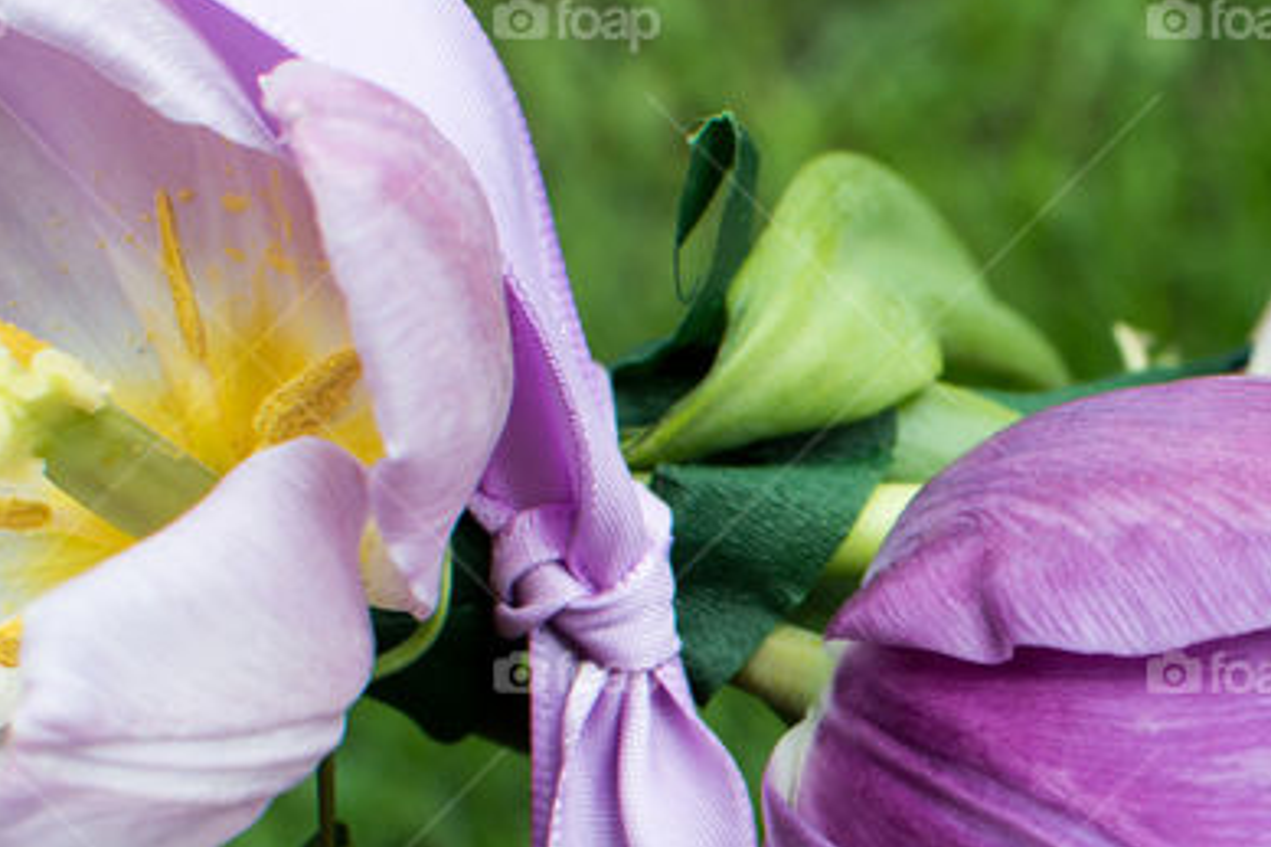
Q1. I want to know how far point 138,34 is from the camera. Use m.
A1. 0.214

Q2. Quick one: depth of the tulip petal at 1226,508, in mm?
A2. 229

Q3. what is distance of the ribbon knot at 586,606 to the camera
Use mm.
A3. 229

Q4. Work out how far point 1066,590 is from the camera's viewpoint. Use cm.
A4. 23.0

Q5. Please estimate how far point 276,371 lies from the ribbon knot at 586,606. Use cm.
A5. 3.3

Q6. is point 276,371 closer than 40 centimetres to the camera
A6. yes

